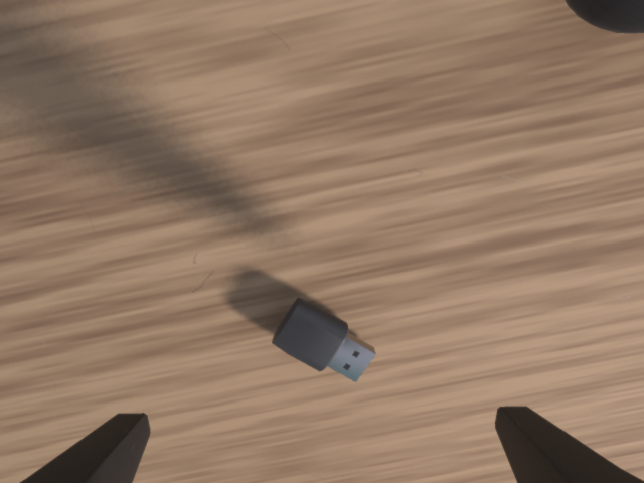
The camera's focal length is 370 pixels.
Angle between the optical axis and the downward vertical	14 deg
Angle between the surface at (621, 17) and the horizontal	88 deg
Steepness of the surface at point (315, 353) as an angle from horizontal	0 deg
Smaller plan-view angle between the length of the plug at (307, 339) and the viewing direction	54 deg
